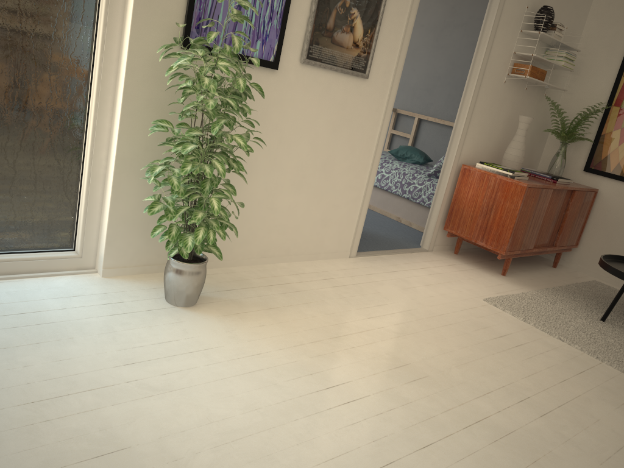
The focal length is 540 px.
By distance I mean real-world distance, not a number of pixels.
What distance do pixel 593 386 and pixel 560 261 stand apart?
249 centimetres

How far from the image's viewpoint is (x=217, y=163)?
2.18m

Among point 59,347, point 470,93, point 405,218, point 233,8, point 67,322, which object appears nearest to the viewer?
point 59,347

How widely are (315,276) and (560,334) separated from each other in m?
1.45

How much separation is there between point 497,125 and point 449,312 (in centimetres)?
192

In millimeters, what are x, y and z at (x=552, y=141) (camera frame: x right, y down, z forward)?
(2176, -800, 4892)

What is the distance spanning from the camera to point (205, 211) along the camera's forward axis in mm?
2359

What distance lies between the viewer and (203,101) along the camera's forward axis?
205cm

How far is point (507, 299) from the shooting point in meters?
3.53

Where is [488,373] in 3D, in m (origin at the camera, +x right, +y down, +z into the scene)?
(0.81, 0.66, 2.48)

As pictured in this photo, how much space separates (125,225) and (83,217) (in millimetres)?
189

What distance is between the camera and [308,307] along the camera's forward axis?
2753 mm

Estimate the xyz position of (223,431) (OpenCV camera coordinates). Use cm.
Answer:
(-28, 63, 170)

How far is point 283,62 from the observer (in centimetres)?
282

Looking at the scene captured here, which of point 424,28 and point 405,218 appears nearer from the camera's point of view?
point 405,218

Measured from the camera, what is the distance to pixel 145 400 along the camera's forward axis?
1.77 meters

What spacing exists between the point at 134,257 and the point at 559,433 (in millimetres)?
2025

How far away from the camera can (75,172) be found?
2450 millimetres

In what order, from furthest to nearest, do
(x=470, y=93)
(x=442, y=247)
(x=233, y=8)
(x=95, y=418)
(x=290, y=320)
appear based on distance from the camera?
(x=442, y=247) > (x=470, y=93) > (x=290, y=320) > (x=233, y=8) > (x=95, y=418)

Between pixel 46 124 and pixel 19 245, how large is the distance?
558mm

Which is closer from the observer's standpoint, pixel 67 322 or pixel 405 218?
pixel 67 322

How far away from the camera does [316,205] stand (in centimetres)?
333

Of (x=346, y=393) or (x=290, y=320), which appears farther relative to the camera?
(x=290, y=320)
